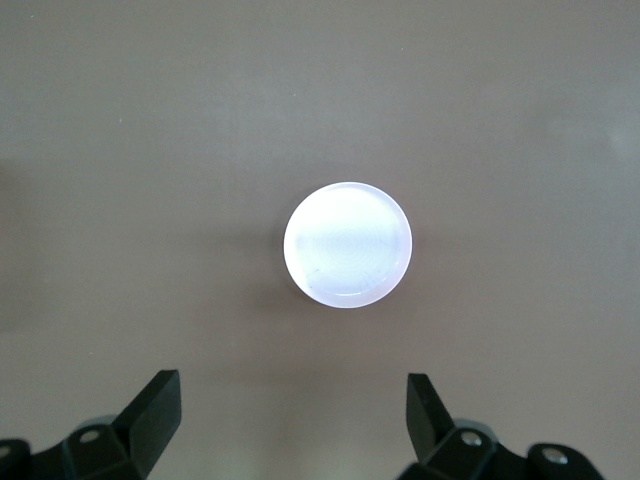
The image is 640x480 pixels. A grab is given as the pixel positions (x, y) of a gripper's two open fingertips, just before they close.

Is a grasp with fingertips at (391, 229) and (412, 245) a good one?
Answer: No

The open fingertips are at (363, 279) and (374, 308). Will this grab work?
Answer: Yes

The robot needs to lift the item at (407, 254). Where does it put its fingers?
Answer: [[384, 238], [420, 237]]

